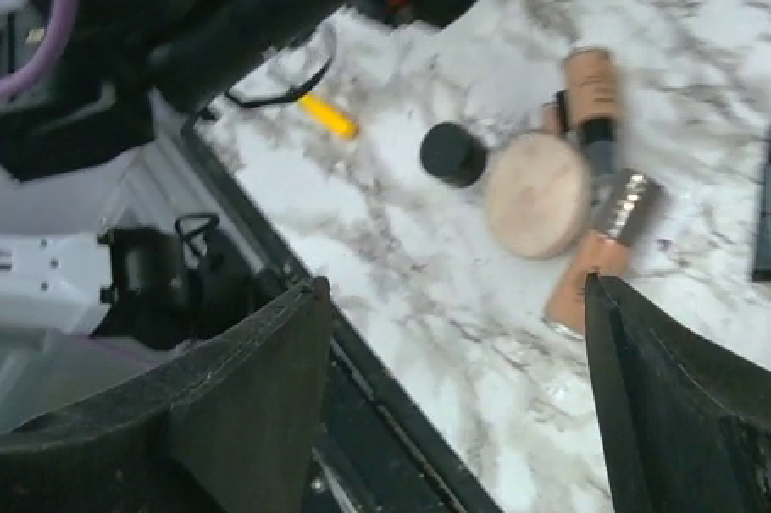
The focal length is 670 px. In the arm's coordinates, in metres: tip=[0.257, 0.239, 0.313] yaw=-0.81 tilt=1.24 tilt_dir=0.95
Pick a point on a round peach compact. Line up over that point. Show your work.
Round peach compact: at (539, 178)
Spot straight below the gripper: (728, 373)
Error right in the picture ≈ -0.107 m
Error up in the picture ≈ 0.138 m
Picture right, in the arm's axes = (cos(yaw), sin(yaw)) = (cos(-0.81), sin(-0.81)) = (0.689, -0.724)
Picture up, in the arm's axes = (-sin(yaw), cos(yaw)) = (0.724, 0.689)
Move = error right * picture right + error up * picture up = -0.107 * (0.689, -0.724) + 0.138 * (0.724, 0.689) = (0.026, 0.173) m
Goal = tip + move = (0.257, 0.239) + (0.026, 0.173) = (0.283, 0.412) m
Length of the move = sqrt(0.026^2 + 0.173^2) = 0.175 m
Already lined up (within 0.02 m)? 0.175 >= 0.02, so no
